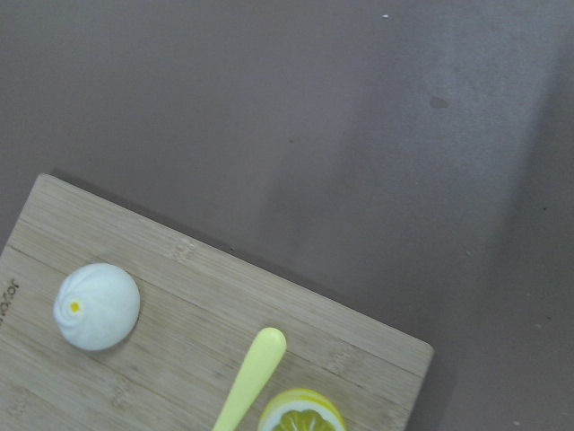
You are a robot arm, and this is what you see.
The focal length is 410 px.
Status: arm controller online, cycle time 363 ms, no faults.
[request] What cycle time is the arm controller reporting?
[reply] 363 ms
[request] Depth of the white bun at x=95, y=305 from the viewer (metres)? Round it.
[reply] 0.28 meters
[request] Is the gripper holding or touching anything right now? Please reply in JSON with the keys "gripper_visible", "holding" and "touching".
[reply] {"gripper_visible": false, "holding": null, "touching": null}
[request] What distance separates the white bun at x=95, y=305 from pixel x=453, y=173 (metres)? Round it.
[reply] 0.26 meters
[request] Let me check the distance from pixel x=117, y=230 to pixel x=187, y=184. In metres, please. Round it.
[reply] 0.06 meters
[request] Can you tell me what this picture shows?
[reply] A wooden board lies on a grey-brown surface, holding a round white swirled item with a yellow dot, a light yellow-green handle and a partly visible lemon piece.
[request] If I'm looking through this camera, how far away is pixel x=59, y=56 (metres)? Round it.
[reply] 0.37 meters
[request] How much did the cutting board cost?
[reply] I can't tell its price from a photo.
